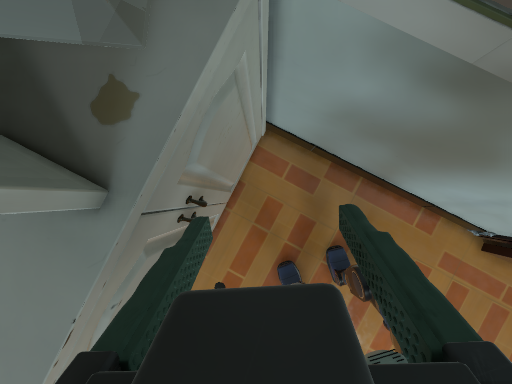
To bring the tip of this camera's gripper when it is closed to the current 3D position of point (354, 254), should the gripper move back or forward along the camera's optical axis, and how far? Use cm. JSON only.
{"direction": "back", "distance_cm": 3.6}

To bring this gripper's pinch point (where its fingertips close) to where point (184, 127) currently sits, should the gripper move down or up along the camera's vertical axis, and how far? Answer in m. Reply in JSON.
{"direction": "up", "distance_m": 0.113}

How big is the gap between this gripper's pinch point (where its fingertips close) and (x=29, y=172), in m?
0.266

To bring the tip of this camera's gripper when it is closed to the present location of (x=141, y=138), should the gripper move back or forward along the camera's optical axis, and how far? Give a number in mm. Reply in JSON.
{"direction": "forward", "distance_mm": 186}

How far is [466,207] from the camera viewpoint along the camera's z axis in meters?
1.034

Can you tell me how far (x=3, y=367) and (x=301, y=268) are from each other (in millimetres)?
1144

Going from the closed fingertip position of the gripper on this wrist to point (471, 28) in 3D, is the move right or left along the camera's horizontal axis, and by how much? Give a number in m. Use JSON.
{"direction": "right", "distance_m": 0.230}

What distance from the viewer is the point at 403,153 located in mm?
846

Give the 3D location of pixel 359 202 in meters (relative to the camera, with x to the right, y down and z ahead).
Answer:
(0.525, 0.053, 1.331)

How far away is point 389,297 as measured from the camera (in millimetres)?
90

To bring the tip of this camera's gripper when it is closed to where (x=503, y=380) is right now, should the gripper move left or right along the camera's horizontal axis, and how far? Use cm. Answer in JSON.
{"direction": "right", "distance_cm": 4.2}

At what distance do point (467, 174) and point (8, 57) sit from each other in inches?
41.37

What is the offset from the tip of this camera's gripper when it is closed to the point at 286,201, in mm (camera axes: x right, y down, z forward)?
(145, 29, 1175)

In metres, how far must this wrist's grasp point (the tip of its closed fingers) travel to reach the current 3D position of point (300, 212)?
1.194

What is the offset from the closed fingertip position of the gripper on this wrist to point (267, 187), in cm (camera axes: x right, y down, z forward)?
(4.8, -4.2, 117.9)

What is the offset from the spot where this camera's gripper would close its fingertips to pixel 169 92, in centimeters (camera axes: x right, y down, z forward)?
(-12.8, -15.3, 18.6)

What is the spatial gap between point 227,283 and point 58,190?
3.854 feet

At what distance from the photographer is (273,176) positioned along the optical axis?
1.347 metres

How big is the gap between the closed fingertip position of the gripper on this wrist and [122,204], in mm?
265

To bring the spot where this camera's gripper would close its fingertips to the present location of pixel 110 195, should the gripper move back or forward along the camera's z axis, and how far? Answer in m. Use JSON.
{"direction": "forward", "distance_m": 0.185}
